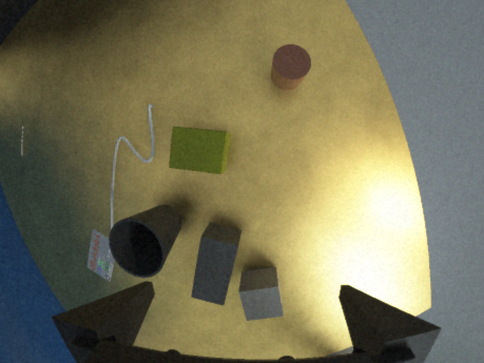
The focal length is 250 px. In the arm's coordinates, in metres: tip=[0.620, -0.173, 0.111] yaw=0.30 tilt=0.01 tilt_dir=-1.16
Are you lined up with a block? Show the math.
Block: pixel (215, 263)
Going straight down, the gripper lands at: (255, 199)
Error right in the picture ≈ -0.048 m
Error up in the picture ≈ -0.067 m
Picture right, in the arm's axes = (cos(yaw), sin(yaw)) = (cos(0.30), sin(0.30)) = (0.955, 0.296)
Picture up, in the arm's axes = (-sin(yaw), cos(yaw)) = (-0.296, 0.955)
Move = error right × picture right + error up × picture up = -0.048 × (0.955, 0.296) + (-0.067) × (-0.296, 0.955) = (-0.026, -0.078) m
New position = tip + move = (0.620, -0.173) + (-0.026, -0.078) = (0.594, -0.251) m
Length of the move = √((-0.026)² + (-0.078)²) = 0.082 m
Lined up (within 0.02 m)? 0.082 ≥ 0.02, so no
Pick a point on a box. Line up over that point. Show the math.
Box: pixel (199, 150)
Going straight down, the gripper lands at: (255, 199)
Error right in the picture ≈ -0.062 m
Error up in the picture ≈ 0.068 m
Picture right, in the arm's axes = (cos(yaw), sin(yaw)) = (cos(0.30), sin(0.30)) = (0.955, 0.296)
Picture up, in the arm's axes = (-sin(yaw), cos(yaw)) = (-0.296, 0.955)
Move = error right × picture right + error up × picture up = -0.062 × (0.955, 0.296) + 0.068 × (-0.296, 0.955) = (-0.079, 0.047) m
New position = tip + move = (0.620, -0.173) + (-0.079, 0.047) = (0.541, -0.126) m
Length of the move = √((-0.079)² + 0.047²) = 0.092 m
Lined up before the move (within 0.02 m)? 0.092 ≥ 0.02, so no
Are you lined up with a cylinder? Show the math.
Cylinder: pixel (290, 67)
Going straight down, the gripper lands at: (255, 199)
Error right in the picture ≈ 0.039 m
Error up in the picture ≈ 0.156 m
Picture right, in the arm's axes = (cos(yaw), sin(yaw)) = (cos(0.30), sin(0.30)) = (0.955, 0.296)
Picture up, in the arm's axes = (-sin(yaw), cos(yaw)) = (-0.296, 0.955)
Move = error right × picture right + error up × picture up = 0.039 × (0.955, 0.296) + 0.156 × (-0.296, 0.955) = (-0.009, 0.161) m
New position = tip + move = (0.620, -0.173) + (-0.009, 0.161) = (0.611, -0.012) m
Length of the move = √((-0.009)² + 0.161²) = 0.161 m
Lined up (within 0.02 m)? 0.161 ≥ 0.02, so no
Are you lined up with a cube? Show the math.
Cube: pixel (260, 293)
Going straight down, the gripper lands at: (255, 199)
Error right in the picture ≈ 0.007 m
Error up in the picture ≈ -0.111 m
Picture right, in the arm's axes = (cos(yaw), sin(yaw)) = (cos(0.30), sin(0.30)) = (0.955, 0.296)
Picture up, in the arm's axes = (-sin(yaw), cos(yaw)) = (-0.296, 0.955)
Move = error right × picture right + error up × picture up = 0.007 × (0.955, 0.296) + (-0.111) × (-0.296, 0.955) = (0.040, -0.104) m
New position = tip + move = (0.620, -0.173) + (0.040, -0.104) = (0.660, -0.277) m
Length of the move = √(0.040² + (-0.104)²) = 0.111 m
Lined up (within 0.02 m)? 0.111 ≥ 0.02, so no
